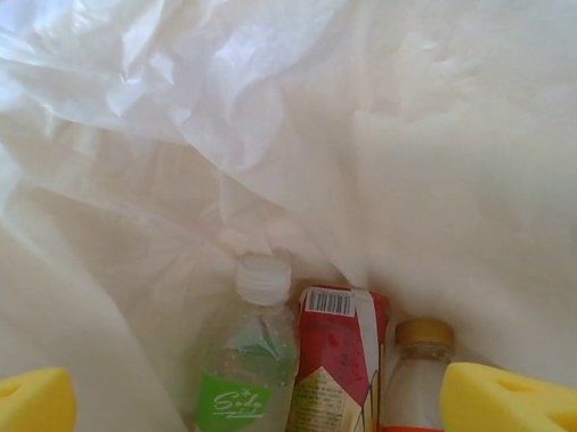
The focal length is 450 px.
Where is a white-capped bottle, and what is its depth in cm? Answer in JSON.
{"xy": [250, 366], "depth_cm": 25.5}
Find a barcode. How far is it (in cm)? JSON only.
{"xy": [324, 301], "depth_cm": 30.7}
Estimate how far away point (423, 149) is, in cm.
19.0
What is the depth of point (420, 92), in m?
0.166
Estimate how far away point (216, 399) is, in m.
0.259
